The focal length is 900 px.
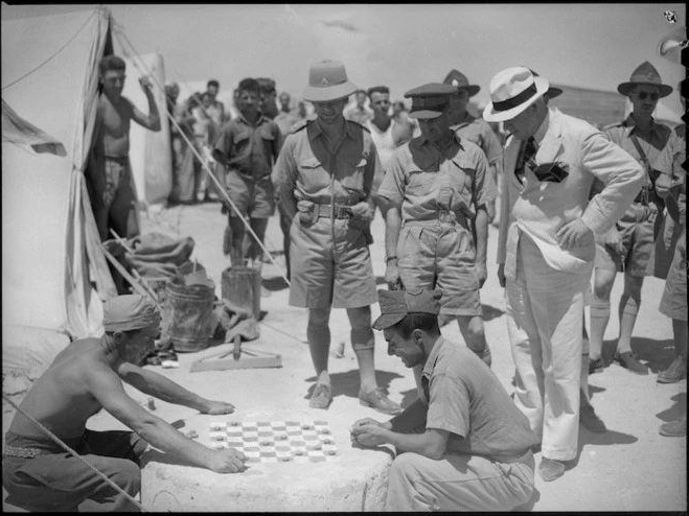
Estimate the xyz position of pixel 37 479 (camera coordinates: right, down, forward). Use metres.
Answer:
(-1.39, 1.01, 4.06)

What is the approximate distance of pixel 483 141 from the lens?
698 cm

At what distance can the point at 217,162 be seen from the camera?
882cm

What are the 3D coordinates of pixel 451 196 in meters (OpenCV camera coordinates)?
(0.63, -0.36, 5.31)

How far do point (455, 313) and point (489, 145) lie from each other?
210 centimetres

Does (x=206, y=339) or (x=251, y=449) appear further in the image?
(x=206, y=339)

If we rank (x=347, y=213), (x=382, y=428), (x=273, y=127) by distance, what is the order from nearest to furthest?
1. (x=382, y=428)
2. (x=347, y=213)
3. (x=273, y=127)

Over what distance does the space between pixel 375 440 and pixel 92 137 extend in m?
4.47

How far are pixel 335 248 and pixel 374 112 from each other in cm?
545

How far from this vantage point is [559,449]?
471cm

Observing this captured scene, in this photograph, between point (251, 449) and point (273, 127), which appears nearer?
point (251, 449)

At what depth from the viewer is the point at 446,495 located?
3983 millimetres

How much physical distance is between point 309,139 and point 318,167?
0.18 metres

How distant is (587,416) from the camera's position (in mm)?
5294

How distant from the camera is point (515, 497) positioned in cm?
406

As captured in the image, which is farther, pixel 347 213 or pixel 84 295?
pixel 84 295

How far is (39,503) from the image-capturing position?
13.5 feet

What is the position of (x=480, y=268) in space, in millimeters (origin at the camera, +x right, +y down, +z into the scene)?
(822, 66, 5418)

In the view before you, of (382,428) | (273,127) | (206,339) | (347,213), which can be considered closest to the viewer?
(382,428)

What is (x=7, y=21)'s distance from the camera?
7.56m

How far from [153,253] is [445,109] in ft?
12.3

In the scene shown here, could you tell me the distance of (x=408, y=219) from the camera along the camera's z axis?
546 centimetres

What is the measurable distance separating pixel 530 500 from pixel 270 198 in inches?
201
